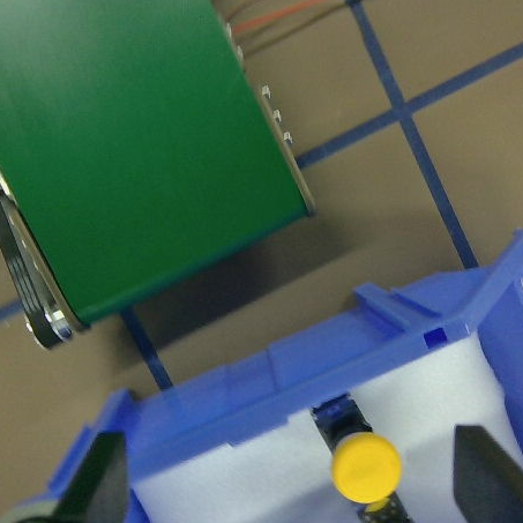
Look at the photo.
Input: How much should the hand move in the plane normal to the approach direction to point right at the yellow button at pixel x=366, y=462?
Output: Right: 5.3 cm, down: 7.6 cm.
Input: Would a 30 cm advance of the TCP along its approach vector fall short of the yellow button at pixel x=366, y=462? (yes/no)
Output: No.
